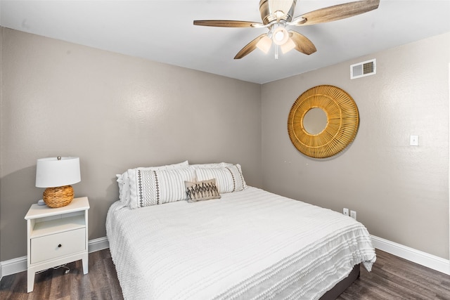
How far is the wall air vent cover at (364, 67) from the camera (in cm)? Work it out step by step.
Endpoints: (350, 72), (376, 66)
Real size ~ 32.9 cm
Size in pixels = sqrt((376 - 350)**2 + (72 - 66)**2) = 27 px
Focal length ~ 220 px
Distance = focal length * real size / size in pixels = 220 * 32.9 / 27 = 268.1 cm
